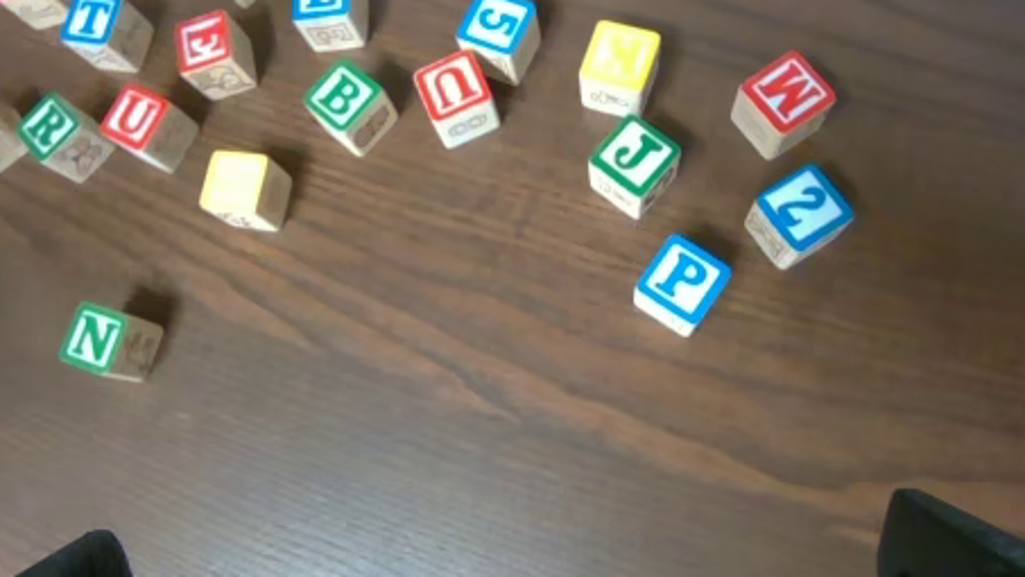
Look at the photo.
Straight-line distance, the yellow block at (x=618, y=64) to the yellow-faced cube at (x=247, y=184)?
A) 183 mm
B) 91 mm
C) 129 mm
A) 183 mm
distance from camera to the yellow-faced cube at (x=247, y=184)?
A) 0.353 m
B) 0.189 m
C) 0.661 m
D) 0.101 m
A) 0.353 m
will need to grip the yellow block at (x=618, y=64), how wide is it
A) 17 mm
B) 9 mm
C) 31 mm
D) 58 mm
C) 31 mm
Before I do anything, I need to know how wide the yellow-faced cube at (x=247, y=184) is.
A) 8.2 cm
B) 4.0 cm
B) 4.0 cm
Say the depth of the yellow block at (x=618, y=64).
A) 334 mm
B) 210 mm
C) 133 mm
A) 334 mm
